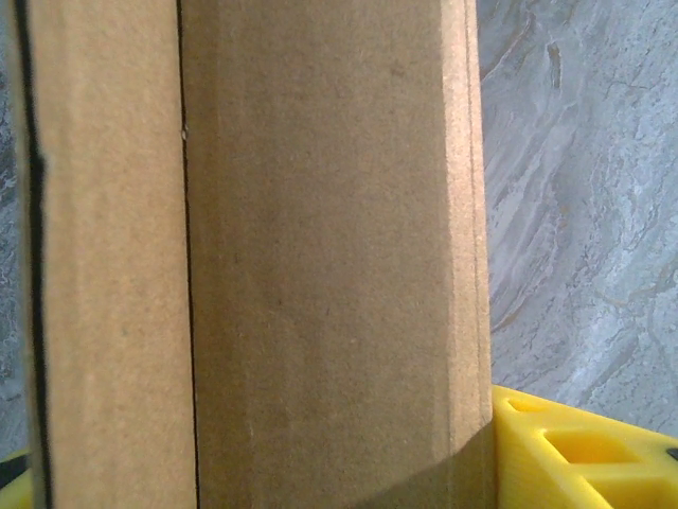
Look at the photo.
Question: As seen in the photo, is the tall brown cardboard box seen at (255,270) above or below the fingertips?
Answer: Above.

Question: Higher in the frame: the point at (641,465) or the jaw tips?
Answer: The jaw tips.

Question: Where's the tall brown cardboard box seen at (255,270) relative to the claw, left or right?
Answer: Left.

